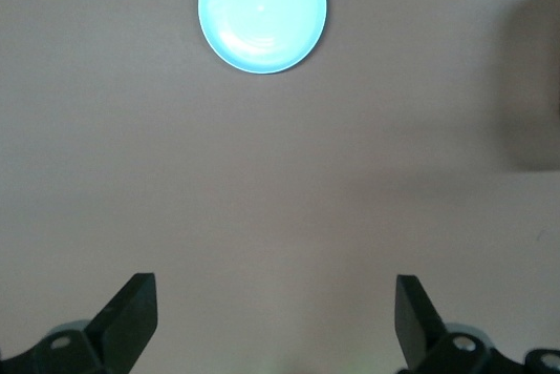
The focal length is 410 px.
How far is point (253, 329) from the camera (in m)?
0.682
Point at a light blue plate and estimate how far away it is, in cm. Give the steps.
Location: (261, 2)
Endpoints: (198, 6), (326, 6)
Span in pixels = 326 - 198 = 128 px
Physical span ≈ 18.5 cm
Depth = focal length · physical span / span in pixels = 410 · 18.5 / 128 = 59.3 cm
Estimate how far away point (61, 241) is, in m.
0.675
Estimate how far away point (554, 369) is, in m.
0.094
